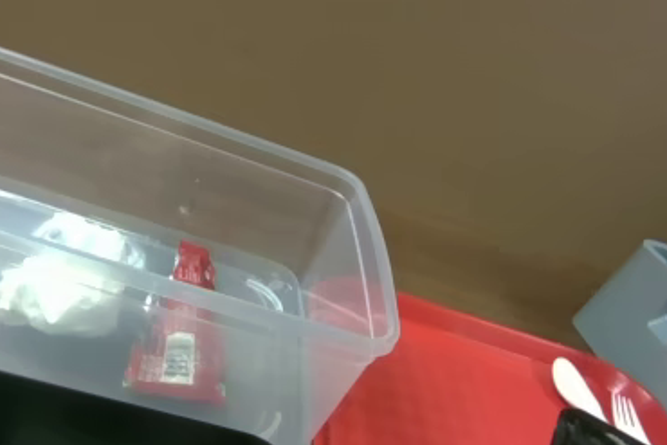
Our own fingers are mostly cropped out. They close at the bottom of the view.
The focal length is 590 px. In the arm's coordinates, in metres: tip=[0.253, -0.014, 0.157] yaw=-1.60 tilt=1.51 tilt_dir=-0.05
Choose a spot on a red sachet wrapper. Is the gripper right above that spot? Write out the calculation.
Red sachet wrapper: at (179, 359)
Spot straight below the gripper: below the picture
Error right in the picture ≈ -0.003 m
Error up in the picture ≈ 0.129 m
Picture right, in the arm's axes = (cos(yaw), sin(yaw)) = (cos(-1.60), sin(-1.60)) = (-0.029, -1.000)
Picture up, in the arm's axes = (-sin(yaw), cos(yaw)) = (1.000, -0.029)
Move = error right × picture right + error up × picture up = -0.003 × (-0.029, -1.000) + 0.129 × (1.000, -0.029) = (0.129, -0.001) m
Goal = tip + move = (0.253, -0.014) + (0.129, -0.001) = (0.382, -0.015) m
Distance to move = √(0.129² + (-0.001)²) = 0.129 m
Lined up (within 0.02 m)? 0.129 ≥ 0.02, so no
